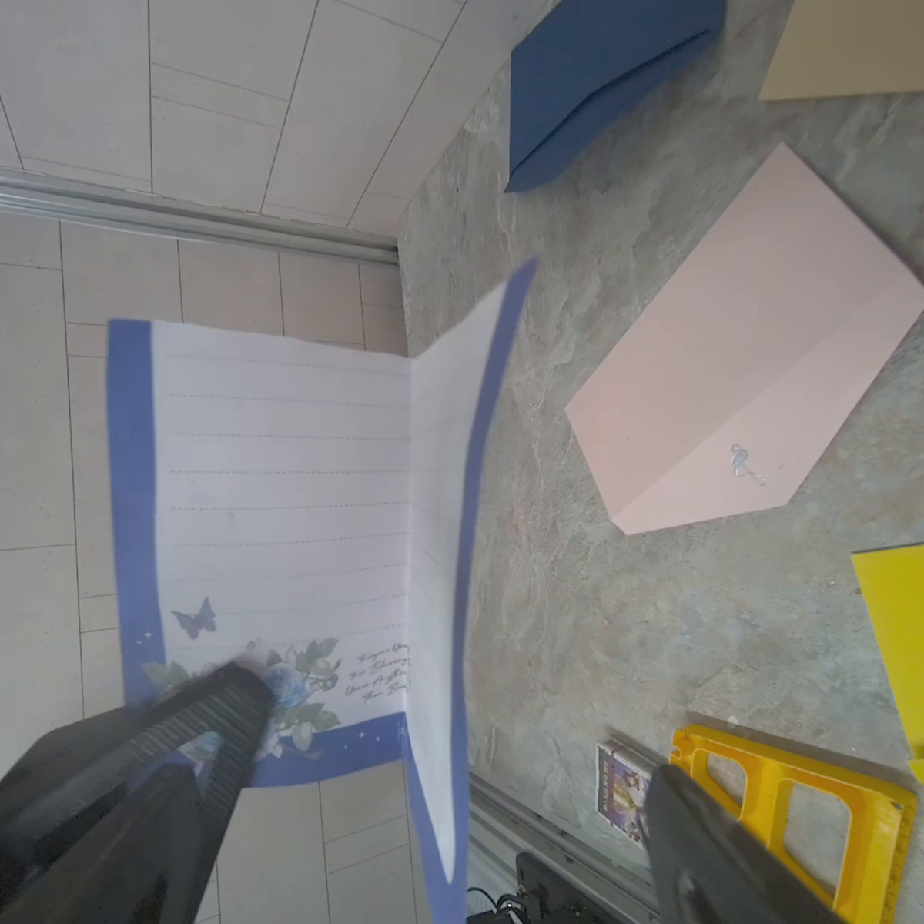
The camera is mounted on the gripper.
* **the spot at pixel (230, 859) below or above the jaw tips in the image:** below
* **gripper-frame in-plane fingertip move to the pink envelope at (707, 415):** 19.9 centimeters to the right, 2.8 centimeters down
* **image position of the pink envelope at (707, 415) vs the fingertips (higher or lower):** higher
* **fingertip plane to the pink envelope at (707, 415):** 27.9 centimeters
